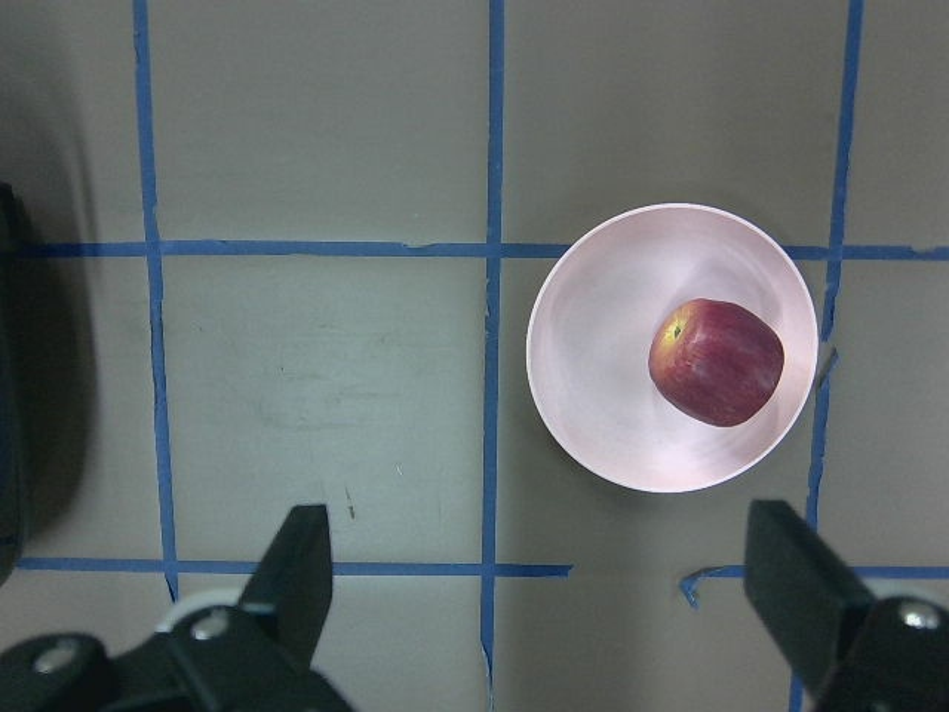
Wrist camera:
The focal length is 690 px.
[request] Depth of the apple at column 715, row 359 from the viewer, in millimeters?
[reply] roughly 416 mm
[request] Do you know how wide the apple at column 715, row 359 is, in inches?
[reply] roughly 3.2 in
